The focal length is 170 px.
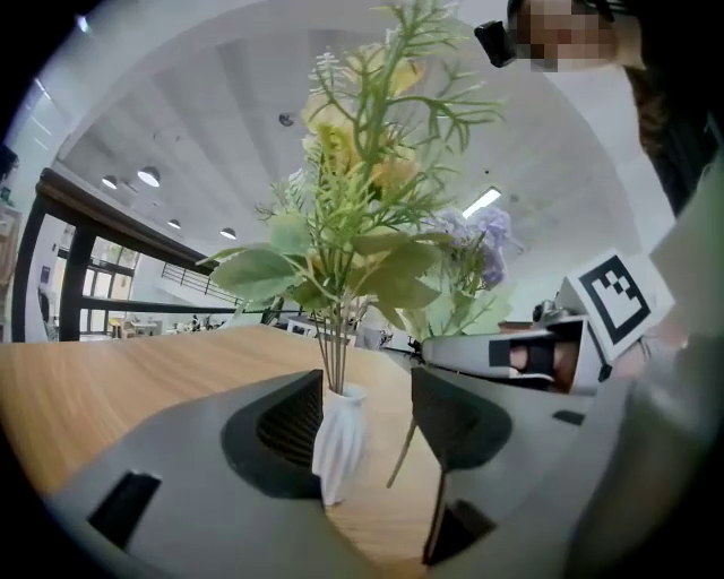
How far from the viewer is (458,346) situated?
124mm

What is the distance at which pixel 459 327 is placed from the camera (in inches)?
6.07

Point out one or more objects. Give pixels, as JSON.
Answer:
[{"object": "small white ribbed vase", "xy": [336, 440]}]

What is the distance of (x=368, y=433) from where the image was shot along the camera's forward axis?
0.243 m

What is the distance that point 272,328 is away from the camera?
0.879 metres

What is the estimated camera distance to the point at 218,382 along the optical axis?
0.781 feet

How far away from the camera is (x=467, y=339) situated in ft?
0.398

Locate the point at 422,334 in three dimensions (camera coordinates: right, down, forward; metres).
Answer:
(0.058, 0.045, 0.160)

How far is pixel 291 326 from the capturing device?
168.7cm

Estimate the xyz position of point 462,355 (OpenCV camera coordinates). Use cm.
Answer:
(7.7, 5.2, 11.8)

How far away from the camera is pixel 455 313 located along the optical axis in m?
0.157
